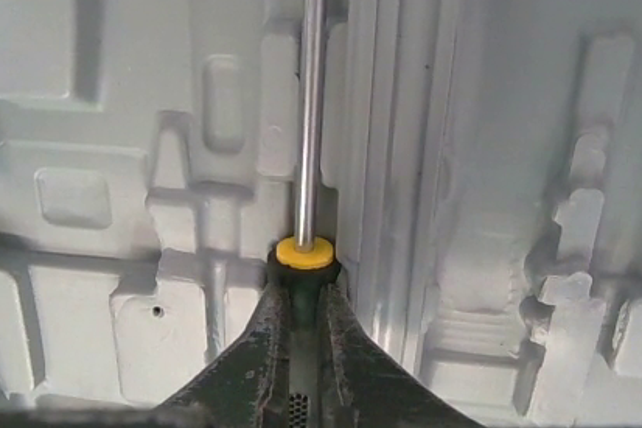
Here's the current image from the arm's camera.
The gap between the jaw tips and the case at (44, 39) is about 8.6cm.
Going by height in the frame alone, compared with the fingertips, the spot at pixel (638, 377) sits lower.
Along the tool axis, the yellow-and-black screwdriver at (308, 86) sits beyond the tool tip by 1.9cm.
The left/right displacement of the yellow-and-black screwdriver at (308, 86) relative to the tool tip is 0.1cm to the right.
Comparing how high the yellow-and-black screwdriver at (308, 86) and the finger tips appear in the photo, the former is higher.
